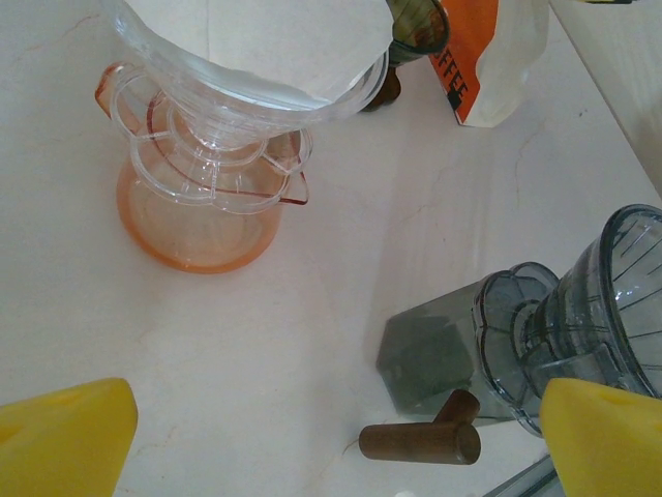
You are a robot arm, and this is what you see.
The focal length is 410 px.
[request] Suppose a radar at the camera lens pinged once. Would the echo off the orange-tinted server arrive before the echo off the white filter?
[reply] no
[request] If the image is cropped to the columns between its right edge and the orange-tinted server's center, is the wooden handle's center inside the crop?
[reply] yes
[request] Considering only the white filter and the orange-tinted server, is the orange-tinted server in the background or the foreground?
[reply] the background
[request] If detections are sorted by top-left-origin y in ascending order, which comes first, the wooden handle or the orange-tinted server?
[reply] the orange-tinted server
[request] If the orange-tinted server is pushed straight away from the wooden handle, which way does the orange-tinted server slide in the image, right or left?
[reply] left
